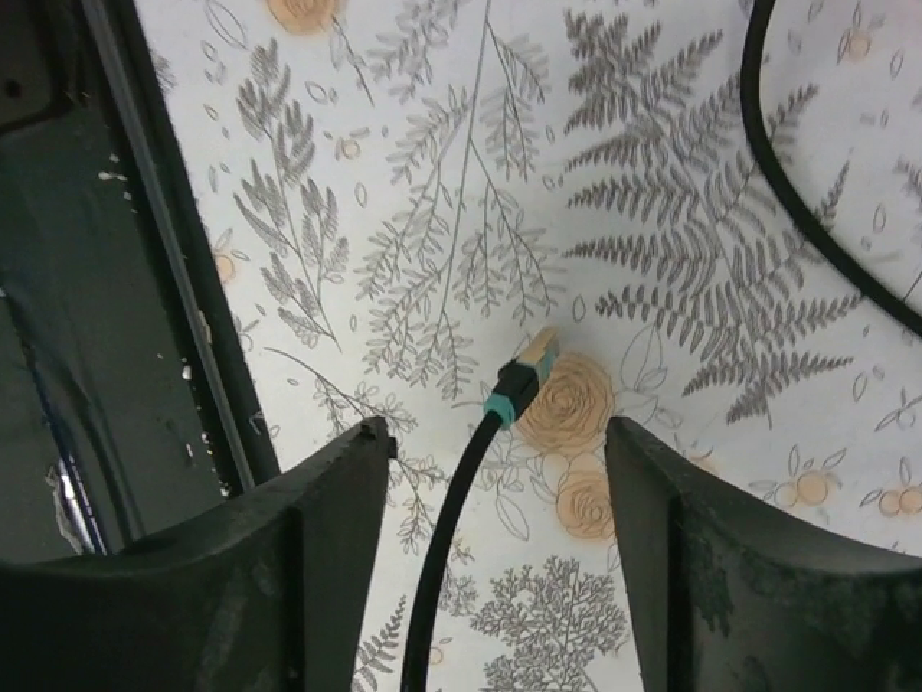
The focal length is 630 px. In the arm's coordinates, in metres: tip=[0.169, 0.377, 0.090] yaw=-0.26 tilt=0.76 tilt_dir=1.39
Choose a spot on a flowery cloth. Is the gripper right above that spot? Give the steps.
Flowery cloth: at (473, 169)
Spot straight below the gripper: (509, 389)
Offset right in the picture ≈ -0.015 m
Offset up in the picture ≈ 0.076 m
Picture right, in the arm's axes = (cos(yaw), sin(yaw)) = (cos(-0.26), sin(-0.26)) = (0.966, -0.257)
Picture up, in the arm's axes = (-sin(yaw), cos(yaw)) = (0.257, 0.966)
Move = offset right × picture right + offset up × picture up = -0.015 × (0.966, -0.257) + 0.076 × (0.257, 0.966) = (0.005, 0.077) m
Target = tip + move = (0.169, 0.377) + (0.005, 0.077) = (0.174, 0.454) m
Distance to move = √(0.005² + 0.077²) = 0.077 m
Lined up (within 0.02 m)? 0.077 ≥ 0.02, so no
